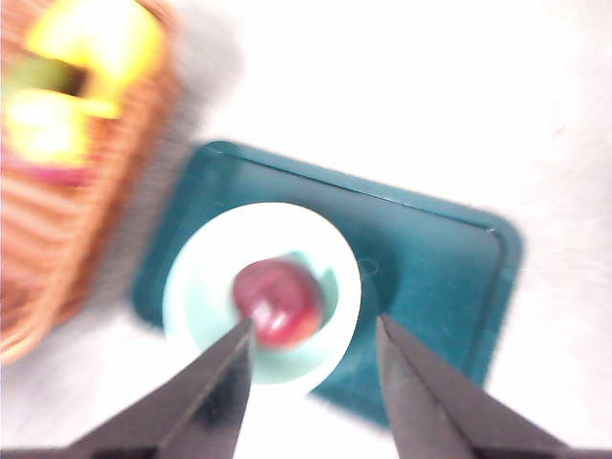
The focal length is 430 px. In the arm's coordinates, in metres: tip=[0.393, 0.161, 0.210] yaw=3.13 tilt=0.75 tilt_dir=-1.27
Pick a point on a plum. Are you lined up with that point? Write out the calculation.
Plum: at (274, 292)
Where the gripper would land if it went straight down: (385, 360)
Offset right in the image ≈ -0.056 m
Offset up in the image ≈ 0.035 m
Image right, in the arm's axes = (cos(yaw), sin(yaw)) = (cos(3.13), sin(3.13)) = (-1.000, 0.012)
Image up, in the arm's axes = (-sin(yaw), cos(yaw)) = (-0.012, -1.000)
Move = offset right * image right + offset up * image up = -0.056 * (-1.000, 0.012) + 0.035 * (-0.012, -1.000) = (0.056, -0.036) m
New position = tip + move = (0.393, 0.161) + (0.056, -0.036) = (0.449, 0.125) m
Distance to move = sqrt(0.056^2 + (-0.036)^2) = 0.067 m
Lined up (within 0.02 m)? 0.067 >= 0.02, so no
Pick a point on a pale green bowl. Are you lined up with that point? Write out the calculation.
Pale green bowl: at (251, 233)
Where the gripper would land if it went straight down: (385, 360)
Offset right in the image ≈ -0.084 m
Offset up in the image ≈ 0.082 m
Image right, in the arm's axes = (cos(yaw), sin(yaw)) = (cos(3.13), sin(3.13)) = (-1.000, 0.012)
Image up, in the arm's axes = (-sin(yaw), cos(yaw)) = (-0.012, -1.000)
Move = offset right * image right + offset up * image up = -0.084 * (-1.000, 0.012) + 0.082 * (-0.012, -1.000) = (0.083, -0.083) m
New position = tip + move = (0.393, 0.161) + (0.083, -0.083) = (0.476, 0.078) m
Distance to move = sqrt(0.083^2 + (-0.083)^2) = 0.117 m
Lined up (within 0.02 m)? 0.117 >= 0.02, so no
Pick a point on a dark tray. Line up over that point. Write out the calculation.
Dark tray: at (438, 260)
Where the gripper would land if it went straight down: (385, 360)
Offset right in the image ≈ 0.040 m
Offset up in the image ≈ 0.066 m
Image right, in the arm's axes = (cos(yaw), sin(yaw)) = (cos(3.13), sin(3.13)) = (-1.000, 0.012)
Image up, in the arm's axes = (-sin(yaw), cos(yaw)) = (-0.012, -1.000)
Move = offset right * image right + offset up * image up = 0.040 * (-1.000, 0.012) + 0.066 * (-0.012, -1.000) = (-0.041, -0.066) m
New position = tip + move = (0.393, 0.161) + (-0.041, -0.066) = (0.352, 0.095) m
Distance to move = sqrt((-0.041)^2 + (-0.066)^2) = 0.078 m
Lined up before the move (within 0.02 m)? 0.078 >= 0.02, so no
